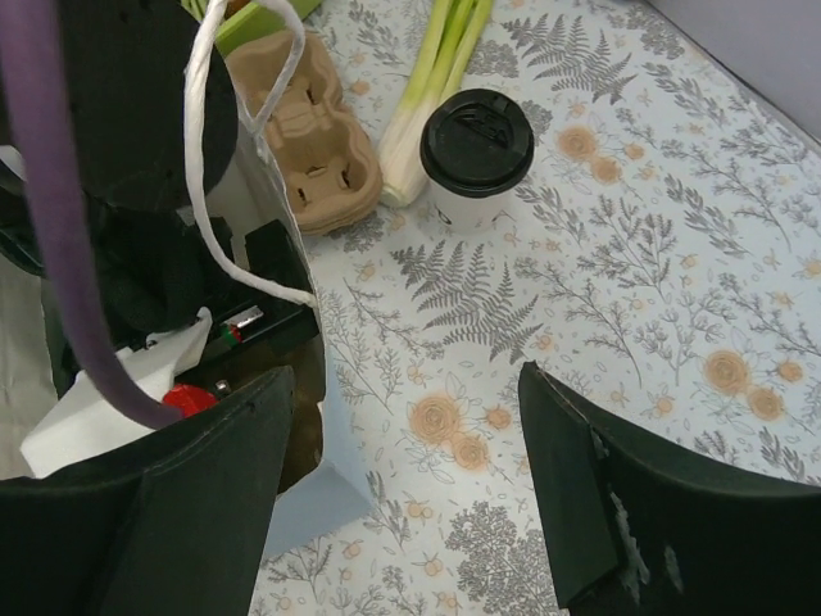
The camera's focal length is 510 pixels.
**How far past the fingertips, in the pointing direction, is the brown pulp cup carrier in inches? Tell me briefly.**
13 inches in the pointing direction.

**The brown pulp cup carrier right of the gripper?**
No.

